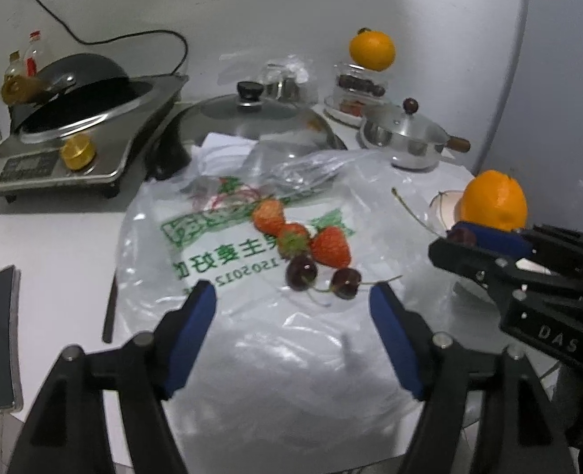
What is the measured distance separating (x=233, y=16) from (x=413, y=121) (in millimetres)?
458

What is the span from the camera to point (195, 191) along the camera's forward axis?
0.832ft

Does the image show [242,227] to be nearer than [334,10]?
Yes

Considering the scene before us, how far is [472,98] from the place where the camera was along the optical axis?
0.625 metres

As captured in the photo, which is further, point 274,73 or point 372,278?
point 274,73

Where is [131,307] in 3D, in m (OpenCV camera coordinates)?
(-0.092, 0.042, 0.134)

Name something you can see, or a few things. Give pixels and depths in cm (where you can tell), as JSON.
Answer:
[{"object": "cooker", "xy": [71, 131], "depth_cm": 24.9}, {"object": "large steel lid", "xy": [255, 120], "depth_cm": 33.7}, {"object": "small steel pot", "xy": [407, 142], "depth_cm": 37.1}, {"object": "clear box", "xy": [360, 85]}, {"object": "orange", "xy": [494, 200], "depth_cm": 23.9}]

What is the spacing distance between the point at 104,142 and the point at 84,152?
0.040 meters

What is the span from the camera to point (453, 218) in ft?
1.030

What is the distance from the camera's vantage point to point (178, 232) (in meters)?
0.247

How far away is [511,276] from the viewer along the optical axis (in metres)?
0.091

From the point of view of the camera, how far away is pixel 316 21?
47.9 centimetres

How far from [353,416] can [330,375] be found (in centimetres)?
3.6

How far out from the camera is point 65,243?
0.226 m

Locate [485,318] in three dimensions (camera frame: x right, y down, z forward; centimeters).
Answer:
(19.8, 8.8, 21.7)

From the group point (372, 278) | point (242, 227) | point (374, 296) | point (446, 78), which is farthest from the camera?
point (446, 78)

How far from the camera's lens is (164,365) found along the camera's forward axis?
6.7 centimetres

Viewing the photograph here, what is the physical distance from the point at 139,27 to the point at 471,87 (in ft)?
3.091
